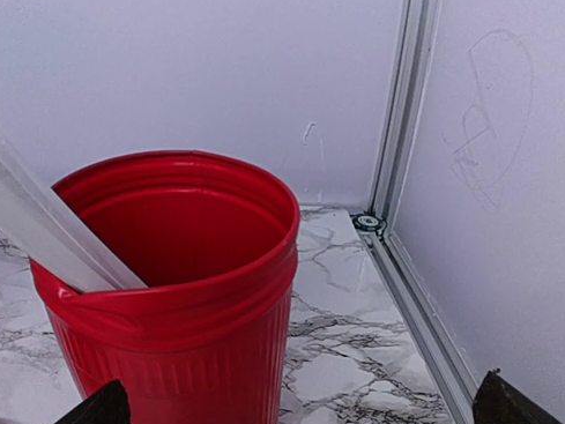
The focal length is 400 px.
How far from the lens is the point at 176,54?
422 mm

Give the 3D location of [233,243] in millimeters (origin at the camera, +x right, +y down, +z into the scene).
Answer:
(-24, 16, 200)

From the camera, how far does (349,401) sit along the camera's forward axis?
0.242 m

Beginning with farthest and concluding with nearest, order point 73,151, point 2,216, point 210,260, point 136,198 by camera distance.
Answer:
point 73,151 → point 210,260 → point 136,198 → point 2,216

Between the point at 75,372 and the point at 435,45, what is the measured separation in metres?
0.452

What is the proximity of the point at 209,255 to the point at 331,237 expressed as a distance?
0.786 feet

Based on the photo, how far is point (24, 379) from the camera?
0.722 feet

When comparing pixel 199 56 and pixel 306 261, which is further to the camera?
pixel 199 56

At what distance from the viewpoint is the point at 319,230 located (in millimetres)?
444

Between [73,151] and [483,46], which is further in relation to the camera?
[73,151]

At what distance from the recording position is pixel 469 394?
29.7 cm

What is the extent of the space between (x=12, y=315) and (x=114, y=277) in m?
0.244

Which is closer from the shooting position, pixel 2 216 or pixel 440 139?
pixel 2 216

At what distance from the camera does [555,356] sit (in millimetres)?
225

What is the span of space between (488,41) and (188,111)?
1.101 ft

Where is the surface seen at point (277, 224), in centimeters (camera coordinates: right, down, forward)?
(-0.2, 0.6, 17.3)

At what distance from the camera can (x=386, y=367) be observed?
26.9cm

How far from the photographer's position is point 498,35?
0.292m

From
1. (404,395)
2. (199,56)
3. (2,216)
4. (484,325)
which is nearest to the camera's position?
(2,216)

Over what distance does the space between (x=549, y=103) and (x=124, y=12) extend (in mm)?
431

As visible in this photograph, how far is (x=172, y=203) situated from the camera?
19.6 centimetres

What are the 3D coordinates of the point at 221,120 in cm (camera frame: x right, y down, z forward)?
(-7.4, -10.9, 46.5)

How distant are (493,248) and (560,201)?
3.49 inches
